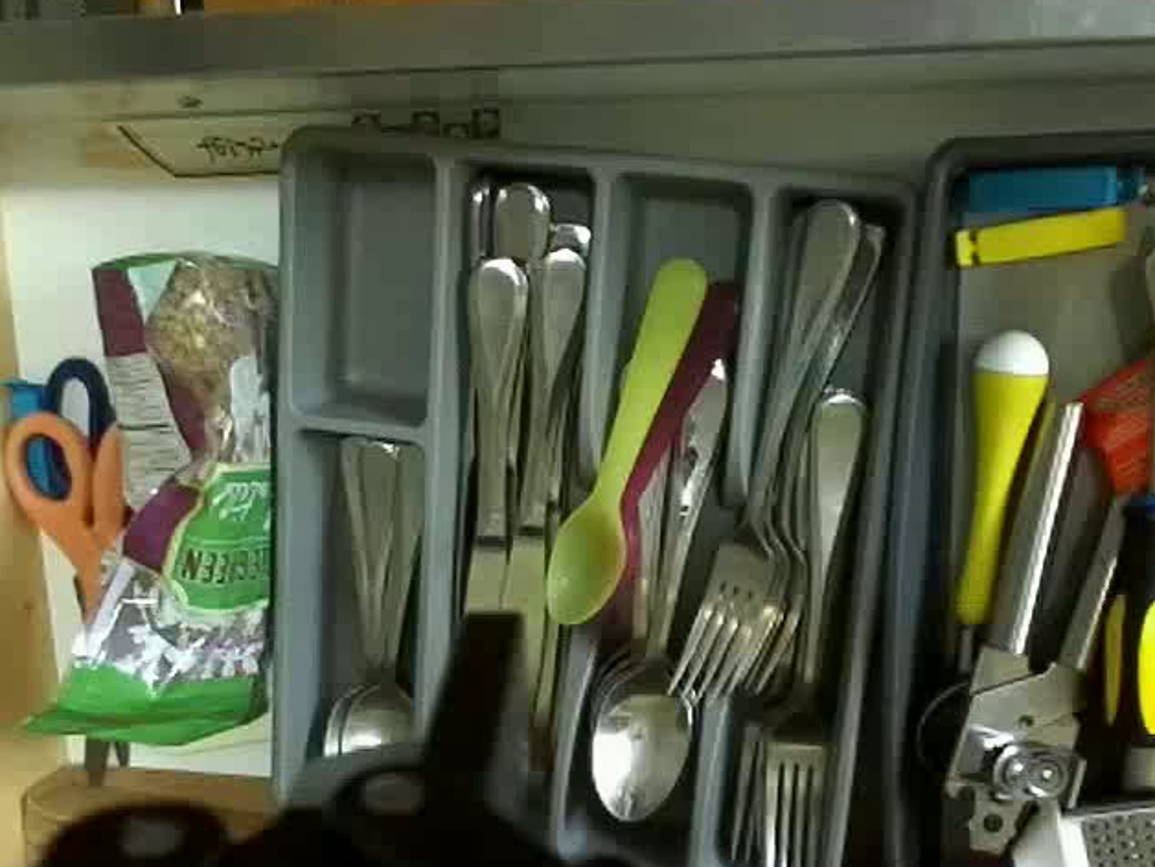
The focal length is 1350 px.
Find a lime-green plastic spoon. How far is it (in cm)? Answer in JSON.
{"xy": [587, 551], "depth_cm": 56.8}
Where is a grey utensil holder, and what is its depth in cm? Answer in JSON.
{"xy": [374, 186], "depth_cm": 56.6}
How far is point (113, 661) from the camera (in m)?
0.538
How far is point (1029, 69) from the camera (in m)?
0.435
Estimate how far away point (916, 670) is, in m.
0.540
